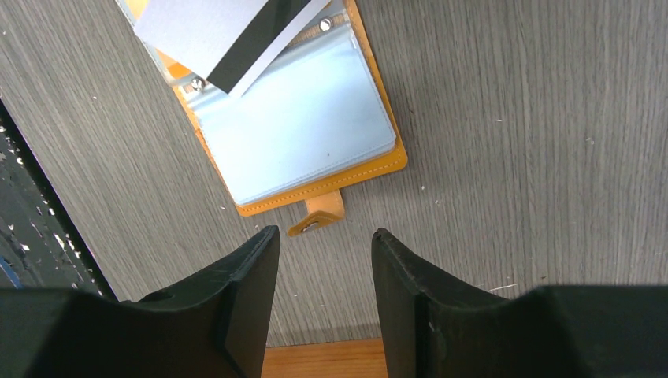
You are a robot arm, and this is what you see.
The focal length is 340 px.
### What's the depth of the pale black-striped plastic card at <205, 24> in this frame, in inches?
5.7 in

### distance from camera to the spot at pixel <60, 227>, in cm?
22.8 cm

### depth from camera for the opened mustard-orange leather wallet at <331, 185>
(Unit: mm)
181 mm

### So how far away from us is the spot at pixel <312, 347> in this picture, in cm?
24.3 cm

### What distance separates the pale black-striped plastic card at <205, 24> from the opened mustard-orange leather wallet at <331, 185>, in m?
0.095 m

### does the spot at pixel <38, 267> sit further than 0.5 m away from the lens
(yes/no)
no

